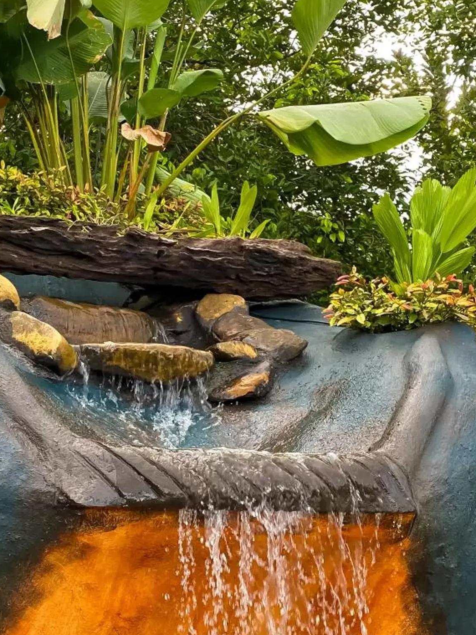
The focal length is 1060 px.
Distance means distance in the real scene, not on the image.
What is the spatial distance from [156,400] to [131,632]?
169 centimetres

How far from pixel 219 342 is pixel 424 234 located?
4.32 feet

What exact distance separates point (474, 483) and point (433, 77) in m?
9.61

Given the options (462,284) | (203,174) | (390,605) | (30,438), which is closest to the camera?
(30,438)

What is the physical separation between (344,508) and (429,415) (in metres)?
0.83

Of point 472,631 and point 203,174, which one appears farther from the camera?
point 203,174

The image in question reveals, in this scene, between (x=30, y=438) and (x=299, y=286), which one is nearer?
(x=30, y=438)

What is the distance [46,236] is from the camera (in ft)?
19.2

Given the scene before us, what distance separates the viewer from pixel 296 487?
4.36 m

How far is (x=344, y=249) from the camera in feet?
31.9

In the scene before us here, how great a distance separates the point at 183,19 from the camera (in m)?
8.36

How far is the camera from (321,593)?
456 centimetres

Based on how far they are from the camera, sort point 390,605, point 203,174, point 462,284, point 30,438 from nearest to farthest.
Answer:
point 30,438 → point 390,605 → point 462,284 → point 203,174

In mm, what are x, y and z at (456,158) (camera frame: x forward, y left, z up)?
(9495, -1929, 1395)

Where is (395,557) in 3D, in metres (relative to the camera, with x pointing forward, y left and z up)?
(4.77, -0.72, -1.10)

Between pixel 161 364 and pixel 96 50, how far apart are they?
2212mm

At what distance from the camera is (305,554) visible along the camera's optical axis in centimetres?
449

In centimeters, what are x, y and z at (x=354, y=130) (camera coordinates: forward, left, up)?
(672, -72, 115)

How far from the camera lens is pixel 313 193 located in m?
9.70

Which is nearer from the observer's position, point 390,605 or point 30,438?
point 30,438

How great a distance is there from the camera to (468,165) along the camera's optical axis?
933 cm

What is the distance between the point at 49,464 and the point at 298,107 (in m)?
3.57

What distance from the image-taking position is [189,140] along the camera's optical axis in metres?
9.91
